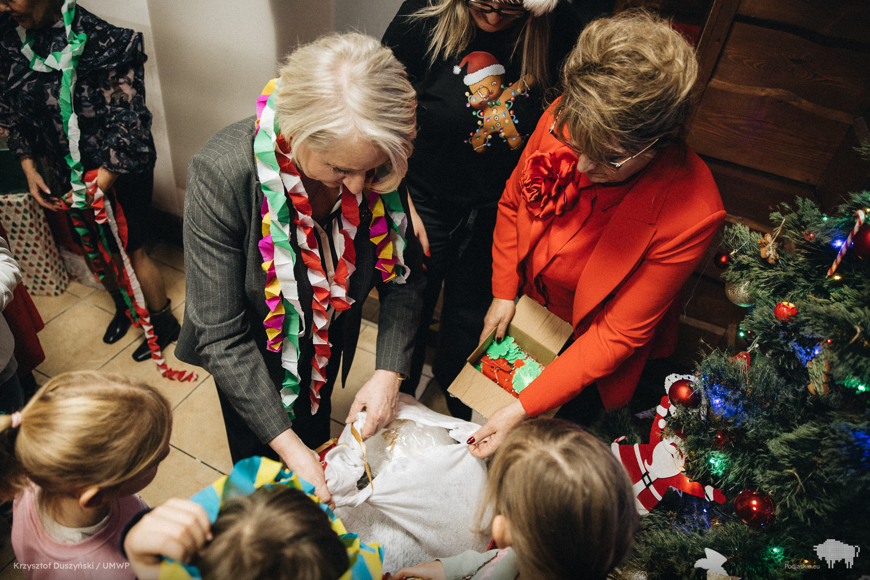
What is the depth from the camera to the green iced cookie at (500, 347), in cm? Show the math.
Opposite edges: (486, 350), (518, 350)
Physical span parallel to the image plane: about 11.1 cm
Span in the image = 518 - 486 = 32 px
Focal length: about 490 px
Distance from the camera = focal length * physical span / span in the image = 490 * 11.1 / 32 = 170.0 cm
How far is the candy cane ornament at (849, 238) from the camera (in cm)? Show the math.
Opposite edges: (866, 209), (827, 276)
Physical span parallel to the image plane: about 16.0 cm
Span in the image = sqrt((866 - 827)^2 + (276 - 209)^2) = 78 px
Distance from the camera = focal length * physical span / span in the image = 490 * 16.0 / 78 = 100.5 cm
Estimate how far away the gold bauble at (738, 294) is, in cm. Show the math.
Opposite edges: (726, 295), (754, 296)
Physical span parallel to the image plane: about 8.0 cm
Span in the image = sqrt((754 - 726)^2 + (296 - 295)^2) = 28 px
Distance from the camera = focal length * physical span / span in the image = 490 * 8.0 / 28 = 140.0 cm
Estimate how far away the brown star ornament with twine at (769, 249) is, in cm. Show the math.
Opposite edges: (766, 233), (772, 264)
Physical span parallel to the image plane: about 8.1 cm
Span in the image = sqrt((772 - 766)^2 + (264 - 233)^2) = 32 px
Distance from the camera = focal length * physical span / span in the image = 490 * 8.1 / 32 = 124.0 cm
